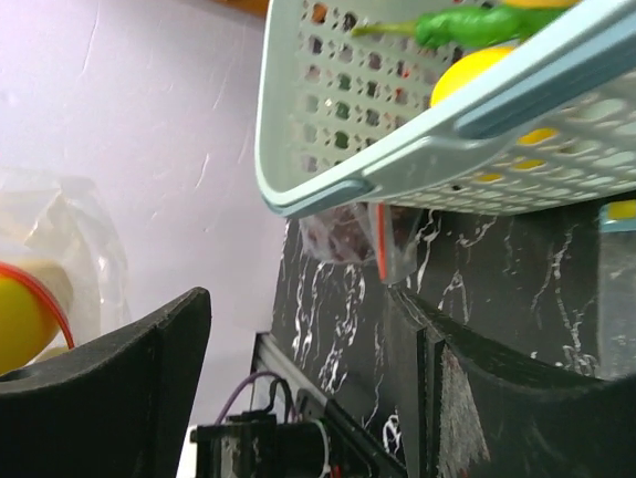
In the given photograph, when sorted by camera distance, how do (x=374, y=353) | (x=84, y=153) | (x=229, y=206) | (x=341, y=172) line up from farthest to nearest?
(x=229, y=206)
(x=84, y=153)
(x=374, y=353)
(x=341, y=172)

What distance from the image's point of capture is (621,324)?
228 millimetres

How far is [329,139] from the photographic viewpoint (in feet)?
0.957

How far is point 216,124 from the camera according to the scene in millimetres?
701

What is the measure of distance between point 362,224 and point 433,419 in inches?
9.92

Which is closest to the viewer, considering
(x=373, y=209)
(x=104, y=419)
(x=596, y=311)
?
(x=104, y=419)

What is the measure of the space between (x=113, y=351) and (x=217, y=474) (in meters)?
0.395

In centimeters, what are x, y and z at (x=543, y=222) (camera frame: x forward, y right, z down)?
(28.0, 14.7, -1.0)

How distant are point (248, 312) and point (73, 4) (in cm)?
52.8

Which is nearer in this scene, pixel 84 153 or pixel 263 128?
pixel 263 128

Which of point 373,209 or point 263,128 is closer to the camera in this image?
point 263,128

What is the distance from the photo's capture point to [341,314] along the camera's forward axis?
20.28 inches

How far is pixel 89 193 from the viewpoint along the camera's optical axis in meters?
0.638

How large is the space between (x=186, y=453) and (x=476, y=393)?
17.49 inches

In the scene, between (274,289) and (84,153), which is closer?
(84,153)

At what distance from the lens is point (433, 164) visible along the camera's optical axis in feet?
0.488

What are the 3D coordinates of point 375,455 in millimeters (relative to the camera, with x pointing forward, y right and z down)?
(414, 55, 209)

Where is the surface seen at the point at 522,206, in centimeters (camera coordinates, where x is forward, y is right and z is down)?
(25.9, 12.3, -2.0)

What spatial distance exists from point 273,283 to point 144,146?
0.305 meters

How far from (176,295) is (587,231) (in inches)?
23.99

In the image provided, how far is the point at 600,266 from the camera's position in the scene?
24.3 centimetres

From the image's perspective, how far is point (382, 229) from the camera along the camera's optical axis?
0.293m

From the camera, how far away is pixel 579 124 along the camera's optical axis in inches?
5.50
